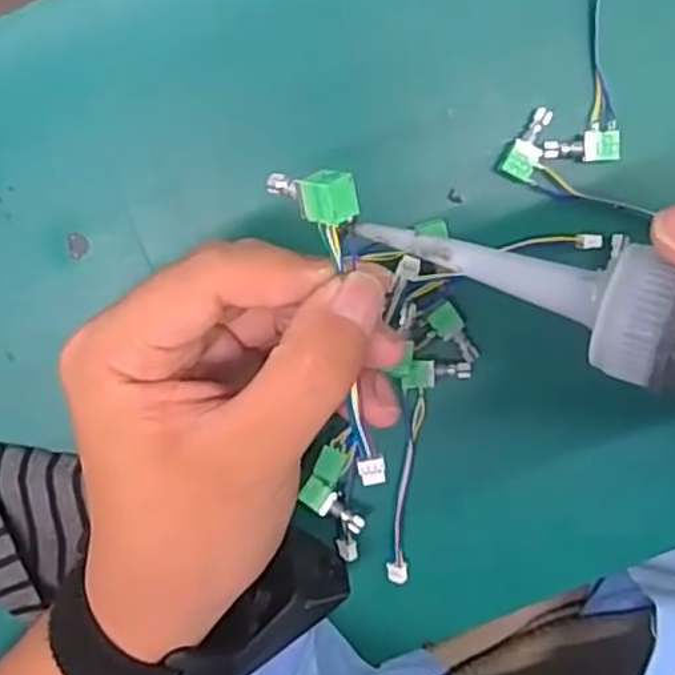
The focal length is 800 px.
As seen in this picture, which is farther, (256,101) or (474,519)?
(474,519)

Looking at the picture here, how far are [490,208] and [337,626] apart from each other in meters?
0.186

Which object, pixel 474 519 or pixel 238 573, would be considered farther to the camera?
pixel 474 519

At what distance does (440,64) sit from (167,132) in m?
0.110

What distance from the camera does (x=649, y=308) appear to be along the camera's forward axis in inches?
6.52

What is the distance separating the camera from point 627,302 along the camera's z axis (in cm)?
16.8

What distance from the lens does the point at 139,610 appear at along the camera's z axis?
9.66 inches

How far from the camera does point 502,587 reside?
0.348m

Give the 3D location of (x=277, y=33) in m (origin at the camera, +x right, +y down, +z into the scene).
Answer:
(-0.023, -0.119, 0.304)

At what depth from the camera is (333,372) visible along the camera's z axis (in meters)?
0.208

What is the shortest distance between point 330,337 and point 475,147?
0.464ft

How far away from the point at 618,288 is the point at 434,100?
6.52 inches

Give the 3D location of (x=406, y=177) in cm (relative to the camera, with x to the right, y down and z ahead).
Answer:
(2.8, -6.5, 31.6)

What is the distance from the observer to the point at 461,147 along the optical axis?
313 mm

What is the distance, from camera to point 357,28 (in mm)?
304

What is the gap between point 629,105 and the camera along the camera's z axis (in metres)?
0.306

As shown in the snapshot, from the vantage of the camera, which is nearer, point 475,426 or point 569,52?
point 569,52

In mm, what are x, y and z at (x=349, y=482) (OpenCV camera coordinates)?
(5, 59, 335)

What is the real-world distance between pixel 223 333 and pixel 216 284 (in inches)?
1.63

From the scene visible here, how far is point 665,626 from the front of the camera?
333 mm

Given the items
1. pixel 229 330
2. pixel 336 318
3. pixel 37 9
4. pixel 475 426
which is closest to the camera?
pixel 336 318

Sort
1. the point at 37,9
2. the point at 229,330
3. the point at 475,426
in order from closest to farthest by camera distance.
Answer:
the point at 229,330, the point at 37,9, the point at 475,426

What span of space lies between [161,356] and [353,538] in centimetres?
15.0
